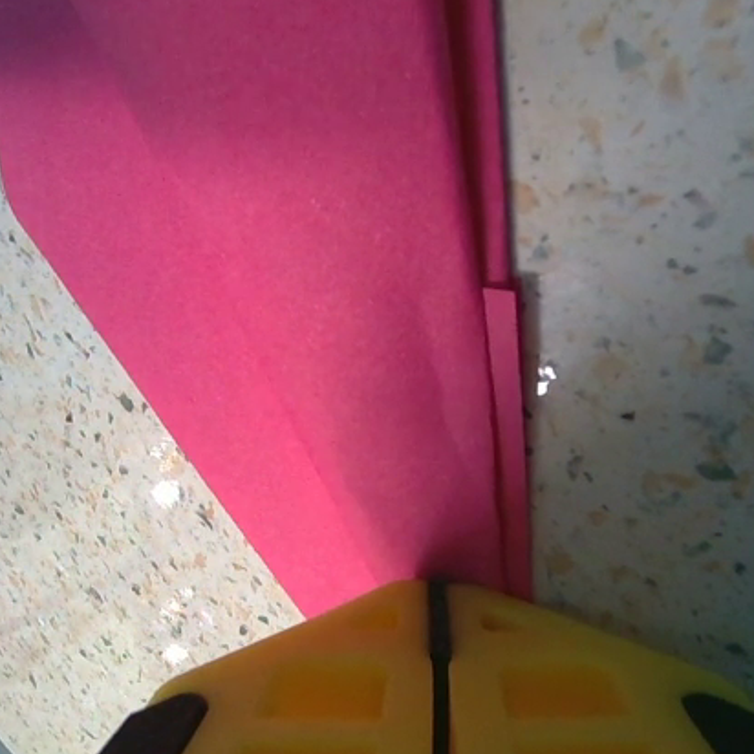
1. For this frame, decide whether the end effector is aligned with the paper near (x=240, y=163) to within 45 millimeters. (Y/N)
N
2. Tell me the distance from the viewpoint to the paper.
~84 millimeters
